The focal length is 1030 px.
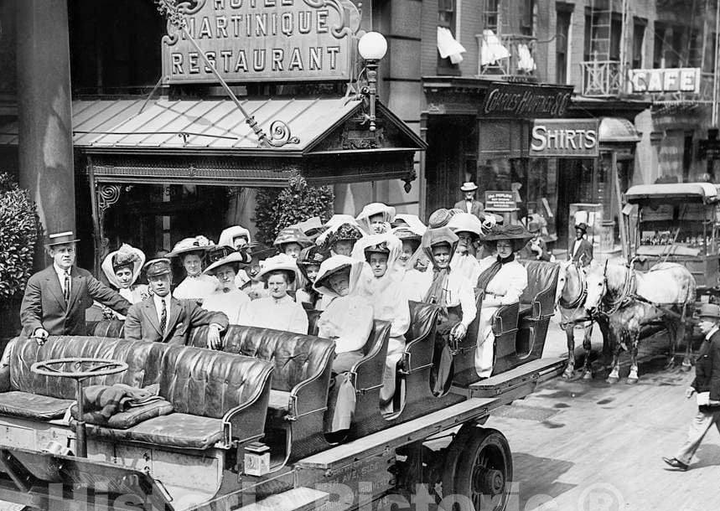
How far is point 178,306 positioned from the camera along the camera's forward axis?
7.89m

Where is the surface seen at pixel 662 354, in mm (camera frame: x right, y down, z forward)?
(4657, 1530, 16018)

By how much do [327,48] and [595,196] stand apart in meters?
16.2

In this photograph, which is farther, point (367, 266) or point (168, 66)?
point (168, 66)

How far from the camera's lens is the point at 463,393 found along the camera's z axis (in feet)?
28.8

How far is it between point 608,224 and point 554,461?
1535cm

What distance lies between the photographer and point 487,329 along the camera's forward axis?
9.13 meters

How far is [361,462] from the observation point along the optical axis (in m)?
7.14

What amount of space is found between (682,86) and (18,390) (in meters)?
20.4

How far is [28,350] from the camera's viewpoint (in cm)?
733

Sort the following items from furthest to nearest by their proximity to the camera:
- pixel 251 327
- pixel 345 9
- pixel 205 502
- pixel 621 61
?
pixel 621 61 > pixel 345 9 > pixel 251 327 > pixel 205 502

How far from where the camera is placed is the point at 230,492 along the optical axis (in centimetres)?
617

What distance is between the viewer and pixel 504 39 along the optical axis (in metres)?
23.1

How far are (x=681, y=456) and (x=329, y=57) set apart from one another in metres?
6.15

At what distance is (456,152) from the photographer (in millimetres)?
22561

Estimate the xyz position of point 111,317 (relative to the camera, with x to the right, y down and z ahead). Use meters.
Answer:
(-2.29, 0.57, 9.44)

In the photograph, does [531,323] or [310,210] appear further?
[310,210]

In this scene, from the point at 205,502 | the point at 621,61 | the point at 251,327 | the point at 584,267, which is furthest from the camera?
the point at 621,61

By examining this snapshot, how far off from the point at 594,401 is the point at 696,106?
1349cm

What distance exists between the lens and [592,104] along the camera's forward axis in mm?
26920

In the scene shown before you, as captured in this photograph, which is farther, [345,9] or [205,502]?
[345,9]

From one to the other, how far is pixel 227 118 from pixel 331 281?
5.59 m

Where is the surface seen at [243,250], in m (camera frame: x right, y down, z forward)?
(-1.23, -0.06, 10.93)
